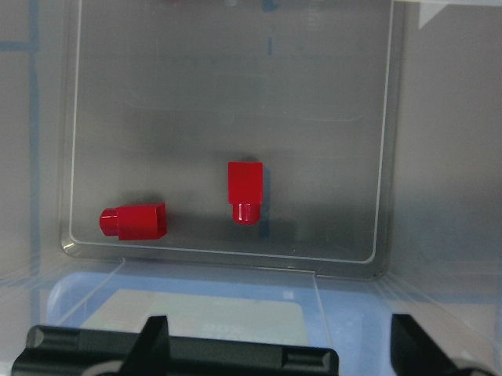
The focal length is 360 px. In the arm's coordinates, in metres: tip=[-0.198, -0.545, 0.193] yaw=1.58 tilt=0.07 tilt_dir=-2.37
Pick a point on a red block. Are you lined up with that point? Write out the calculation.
Red block: at (131, 222)
Going straight down, the gripper lands at: (275, 241)
Error right in the picture ≈ -0.126 m
Error up in the picture ≈ 0.020 m
Picture right, in the arm's axes = (cos(yaw), sin(yaw)) = (cos(1.58), sin(1.58)) = (-0.009, 1.000)
Picture up, in the arm's axes = (-sin(yaw), cos(yaw)) = (-1.000, -0.009)
Move = error right × picture right + error up × picture up = -0.126 × (-0.009, 1.000) + 0.020 × (-1.000, -0.009) = (-0.019, -0.126) m
Goal = tip + move = (-0.198, -0.545) + (-0.019, -0.126) = (-0.217, -0.671) m
Length of the move = √((-0.019)² + (-0.126)²) = 0.127 m
Lined up (within 0.02 m)? 0.127 ≥ 0.02, so no
